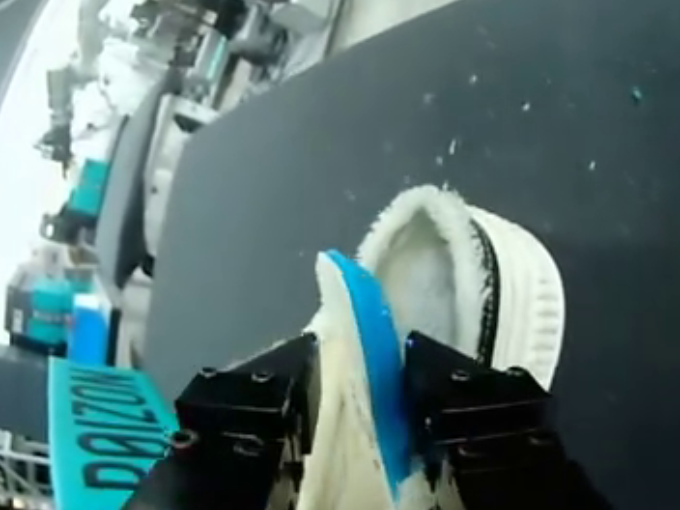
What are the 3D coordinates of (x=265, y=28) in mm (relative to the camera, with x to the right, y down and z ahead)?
(-435, -1252, 2007)

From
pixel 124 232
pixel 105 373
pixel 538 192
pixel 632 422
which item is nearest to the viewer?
pixel 632 422

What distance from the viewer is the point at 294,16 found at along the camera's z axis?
1.67 meters

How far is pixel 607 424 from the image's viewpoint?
0.12 meters

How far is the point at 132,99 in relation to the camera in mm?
4081

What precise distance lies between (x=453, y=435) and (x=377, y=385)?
0.106ft

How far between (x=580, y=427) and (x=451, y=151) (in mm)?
142

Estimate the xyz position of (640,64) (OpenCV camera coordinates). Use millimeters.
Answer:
(121, -72, 118)

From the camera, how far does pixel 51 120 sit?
109.6 cm

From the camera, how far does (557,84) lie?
0.15 m

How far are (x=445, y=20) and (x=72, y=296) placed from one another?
185.0cm

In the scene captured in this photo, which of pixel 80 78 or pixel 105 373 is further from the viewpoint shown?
pixel 80 78

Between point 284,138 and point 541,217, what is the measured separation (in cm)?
24.3

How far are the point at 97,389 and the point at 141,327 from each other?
837mm

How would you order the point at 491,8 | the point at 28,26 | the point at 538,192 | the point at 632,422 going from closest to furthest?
the point at 632,422 < the point at 538,192 < the point at 491,8 < the point at 28,26

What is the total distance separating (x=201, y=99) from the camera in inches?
116.48

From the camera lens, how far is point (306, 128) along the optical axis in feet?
1.03

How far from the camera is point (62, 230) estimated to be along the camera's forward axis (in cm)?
410.1

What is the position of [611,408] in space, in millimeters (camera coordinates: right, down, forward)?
(94, 59, 115)

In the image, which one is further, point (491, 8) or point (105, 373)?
point (105, 373)

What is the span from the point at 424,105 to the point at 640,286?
0.15 metres

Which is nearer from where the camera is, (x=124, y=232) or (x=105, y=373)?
(x=105, y=373)

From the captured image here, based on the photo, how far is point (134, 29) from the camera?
2.89 m
